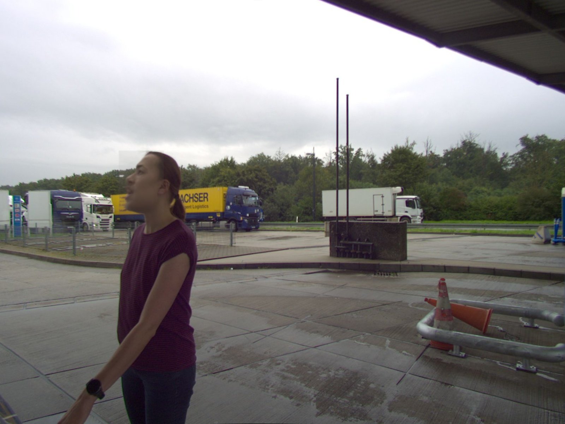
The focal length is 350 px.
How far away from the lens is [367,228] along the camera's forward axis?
33.1 ft

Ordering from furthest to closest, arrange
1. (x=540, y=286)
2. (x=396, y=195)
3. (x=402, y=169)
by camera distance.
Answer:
1. (x=402, y=169)
2. (x=396, y=195)
3. (x=540, y=286)

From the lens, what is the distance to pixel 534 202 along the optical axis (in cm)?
3715

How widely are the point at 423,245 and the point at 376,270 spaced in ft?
28.7

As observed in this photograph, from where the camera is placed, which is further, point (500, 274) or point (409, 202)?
point (409, 202)

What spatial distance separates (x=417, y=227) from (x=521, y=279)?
21672 mm

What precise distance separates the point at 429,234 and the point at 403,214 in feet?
35.8

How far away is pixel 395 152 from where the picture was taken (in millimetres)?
45657

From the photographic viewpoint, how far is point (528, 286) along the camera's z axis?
23.4 ft

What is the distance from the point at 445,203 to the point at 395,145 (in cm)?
960

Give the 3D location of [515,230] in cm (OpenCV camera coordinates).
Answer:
(1503, 119, 2385)

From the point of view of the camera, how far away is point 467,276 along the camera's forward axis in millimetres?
8186

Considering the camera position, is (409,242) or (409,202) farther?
(409,202)

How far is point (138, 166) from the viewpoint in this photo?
1.32m

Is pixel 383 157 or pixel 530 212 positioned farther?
pixel 383 157

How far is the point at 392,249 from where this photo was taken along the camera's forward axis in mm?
9844

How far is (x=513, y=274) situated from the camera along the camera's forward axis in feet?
27.1

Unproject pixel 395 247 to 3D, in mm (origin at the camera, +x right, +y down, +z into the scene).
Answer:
(3053, 941, 9781)

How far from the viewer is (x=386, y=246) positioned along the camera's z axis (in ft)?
32.6

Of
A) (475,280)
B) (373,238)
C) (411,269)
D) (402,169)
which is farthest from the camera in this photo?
(402,169)

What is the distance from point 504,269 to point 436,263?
140cm

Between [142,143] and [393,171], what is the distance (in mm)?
45599

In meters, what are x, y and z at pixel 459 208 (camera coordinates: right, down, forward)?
(20.68, -0.39, 42.76)
